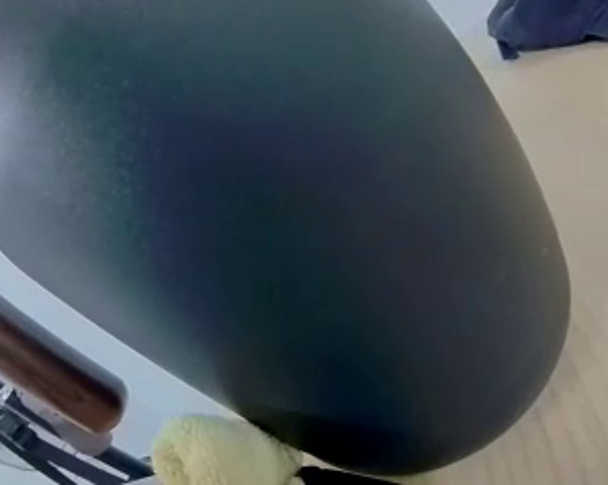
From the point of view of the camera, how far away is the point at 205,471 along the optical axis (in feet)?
0.164

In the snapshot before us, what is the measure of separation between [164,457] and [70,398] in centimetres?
5.9

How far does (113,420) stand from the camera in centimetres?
9.0

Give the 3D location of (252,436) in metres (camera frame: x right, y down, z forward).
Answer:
(-0.011, 0.045, 0.062)

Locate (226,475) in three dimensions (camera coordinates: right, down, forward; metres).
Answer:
(-0.015, 0.047, 0.050)

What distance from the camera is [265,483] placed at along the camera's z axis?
0.177ft

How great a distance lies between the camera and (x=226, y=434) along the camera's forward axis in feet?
0.190

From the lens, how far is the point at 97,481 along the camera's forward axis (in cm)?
42.9

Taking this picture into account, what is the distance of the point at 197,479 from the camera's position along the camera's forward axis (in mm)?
49

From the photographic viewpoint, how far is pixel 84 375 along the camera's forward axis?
8.8 centimetres

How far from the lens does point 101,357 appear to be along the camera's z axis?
1.267 metres

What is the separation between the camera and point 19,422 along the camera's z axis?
0.404m

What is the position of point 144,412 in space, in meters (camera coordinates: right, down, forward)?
(-0.891, 0.934, 1.421)
